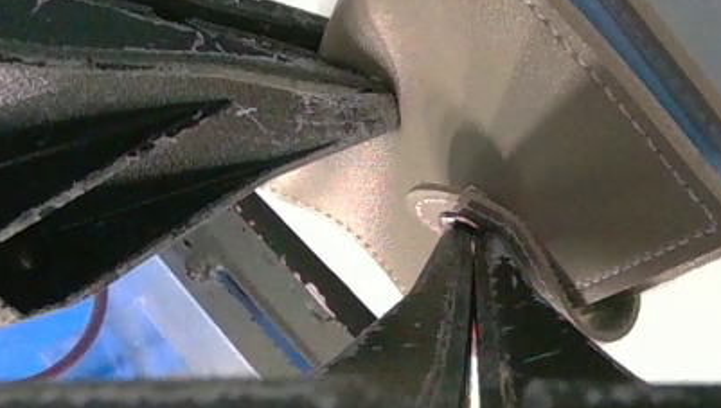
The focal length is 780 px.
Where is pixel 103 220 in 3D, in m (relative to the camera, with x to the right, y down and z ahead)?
(-0.049, 0.003, 0.158)

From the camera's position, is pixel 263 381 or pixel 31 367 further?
pixel 31 367

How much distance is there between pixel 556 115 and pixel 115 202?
3.38 inches

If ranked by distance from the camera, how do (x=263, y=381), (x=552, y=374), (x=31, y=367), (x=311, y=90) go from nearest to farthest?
1. (x=263, y=381)
2. (x=552, y=374)
3. (x=311, y=90)
4. (x=31, y=367)

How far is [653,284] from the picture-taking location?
0.131 metres

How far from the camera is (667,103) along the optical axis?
0.374 feet

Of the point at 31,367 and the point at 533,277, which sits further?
the point at 31,367

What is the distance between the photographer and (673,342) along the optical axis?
0.472 ft

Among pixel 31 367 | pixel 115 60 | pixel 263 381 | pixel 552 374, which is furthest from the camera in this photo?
pixel 31 367

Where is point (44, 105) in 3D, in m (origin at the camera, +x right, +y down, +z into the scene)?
(-0.049, -0.016, 0.130)

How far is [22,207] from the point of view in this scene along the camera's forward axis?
14.0 centimetres

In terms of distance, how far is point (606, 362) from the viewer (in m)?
0.081

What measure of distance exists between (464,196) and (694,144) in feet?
0.154

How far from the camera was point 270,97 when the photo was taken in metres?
0.142

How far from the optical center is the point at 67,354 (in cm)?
64.3

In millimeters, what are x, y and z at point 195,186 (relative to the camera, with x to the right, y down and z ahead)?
(-32, -4, 159)

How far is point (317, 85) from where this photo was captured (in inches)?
5.57

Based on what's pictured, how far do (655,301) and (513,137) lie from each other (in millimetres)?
43

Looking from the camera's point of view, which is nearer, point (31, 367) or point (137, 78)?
point (137, 78)

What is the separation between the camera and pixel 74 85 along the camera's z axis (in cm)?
12.8

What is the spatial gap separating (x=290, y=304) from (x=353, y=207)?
130mm

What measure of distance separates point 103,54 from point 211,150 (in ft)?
0.112

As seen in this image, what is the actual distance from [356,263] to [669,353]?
0.115 metres
